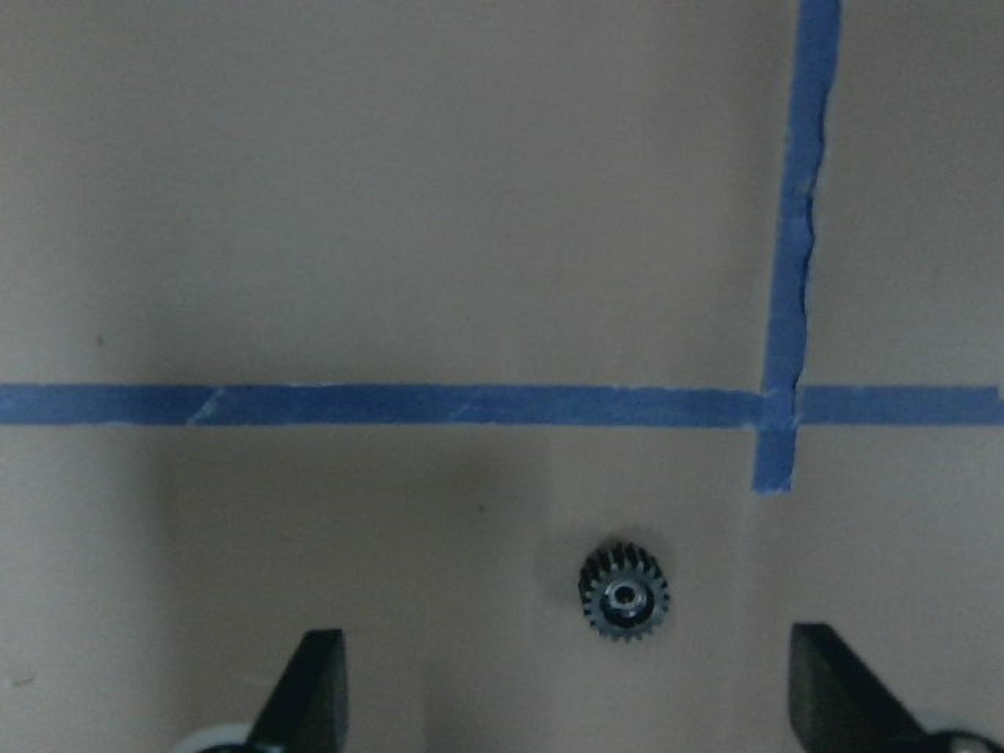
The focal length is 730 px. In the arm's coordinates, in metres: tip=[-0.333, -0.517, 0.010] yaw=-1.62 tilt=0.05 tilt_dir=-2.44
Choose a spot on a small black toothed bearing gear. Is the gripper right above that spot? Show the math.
Small black toothed bearing gear: pixel (622, 581)
Going straight down, the gripper lands at: (552, 588)
Offset right in the picture ~ 0.017 m
Offset up in the picture ~ 0.005 m
Picture right, in the arm's axes = (cos(yaw), sin(yaw)) = (cos(-1.62), sin(-1.62)) = (-0.049, -0.999)
Picture up, in the arm's axes = (-sin(yaw), cos(yaw)) = (0.999, -0.049)
Move = offset right * picture right + offset up * picture up = 0.017 * (-0.049, -0.999) + 0.005 * (0.999, -0.049) = (0.004, -0.017) m
Goal = tip + move = (-0.333, -0.517) + (0.004, -0.017) = (-0.329, -0.534) m
Distance to move = sqrt(0.004**2 + (-0.017)**2) = 0.017 m
Lined up (within 0.02 m)? 0.017 < 0.02, so yes
